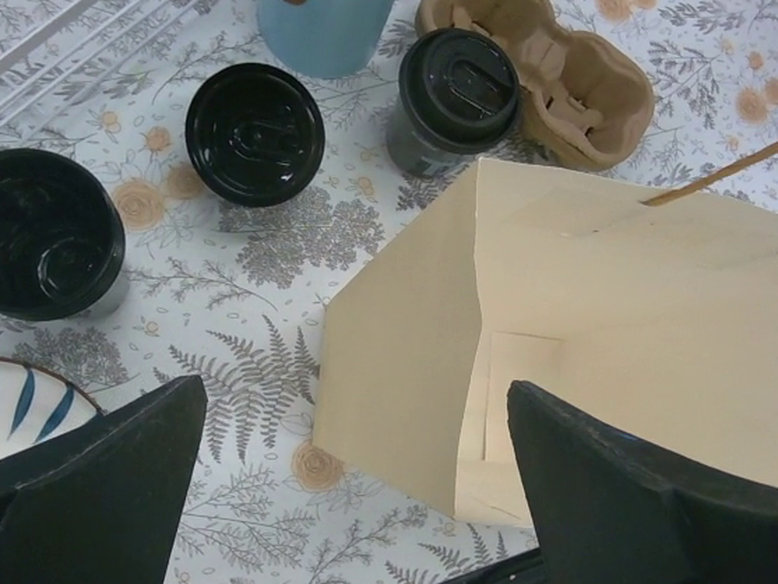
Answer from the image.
Which way should the wrist camera pan, right or left, to push the lid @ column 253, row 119 out of the image soonest?
Right.
To approach the lid from the side facing the lidless black cup @ column 27, row 234, do I come in from the left or right, in the camera view?
Left.
Suppose a tracker confused the two and placed the blue cup @ column 321, row 28 at the lidless black cup @ column 27, row 234's location. In the image, is its error toward the right or left?
Left.
